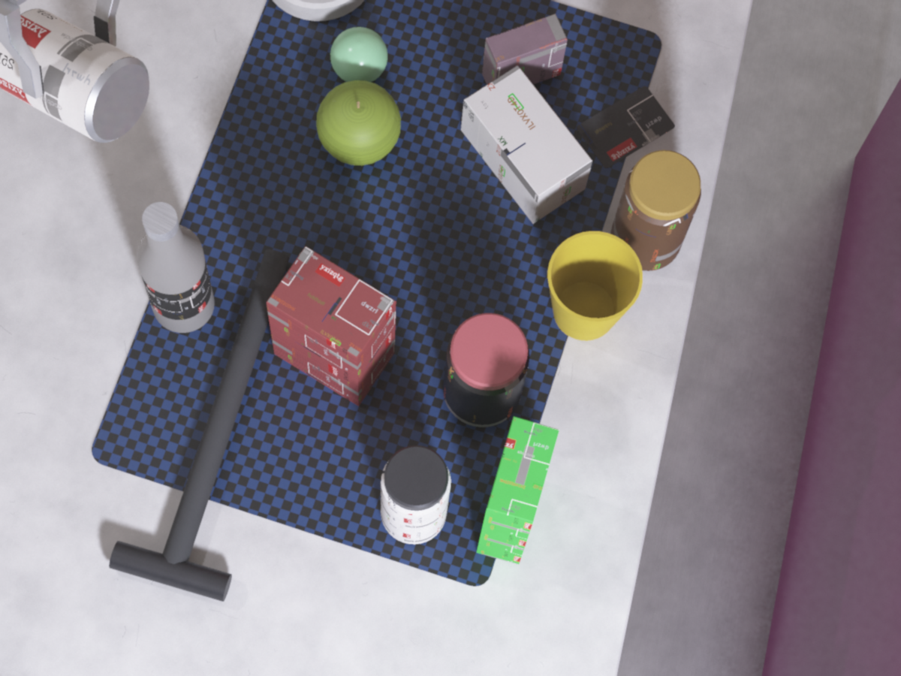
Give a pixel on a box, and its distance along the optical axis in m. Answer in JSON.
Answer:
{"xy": [525, 144], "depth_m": 1.988}

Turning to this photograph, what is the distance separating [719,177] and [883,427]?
75.1 cm

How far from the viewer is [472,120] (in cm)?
201.6

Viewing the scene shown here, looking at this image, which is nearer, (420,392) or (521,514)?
(521,514)

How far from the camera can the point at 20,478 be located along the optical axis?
1951 mm

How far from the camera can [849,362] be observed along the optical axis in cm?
255.6

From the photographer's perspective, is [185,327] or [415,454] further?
[185,327]

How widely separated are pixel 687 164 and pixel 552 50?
0.682ft

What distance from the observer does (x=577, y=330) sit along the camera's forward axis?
1963 mm

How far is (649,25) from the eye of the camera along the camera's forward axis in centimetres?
211.5

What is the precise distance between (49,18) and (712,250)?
4.545 feet

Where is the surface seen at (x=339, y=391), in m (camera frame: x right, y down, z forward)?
(-0.106, 0.051, 1.976)

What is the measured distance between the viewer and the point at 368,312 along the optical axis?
184.3cm

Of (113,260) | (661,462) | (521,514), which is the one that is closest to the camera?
(521,514)

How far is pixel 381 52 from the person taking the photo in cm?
204.5

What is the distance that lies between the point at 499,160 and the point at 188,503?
447mm

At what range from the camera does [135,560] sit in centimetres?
190.3

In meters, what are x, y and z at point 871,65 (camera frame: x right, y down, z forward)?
(0.601, -0.389, 2.962)
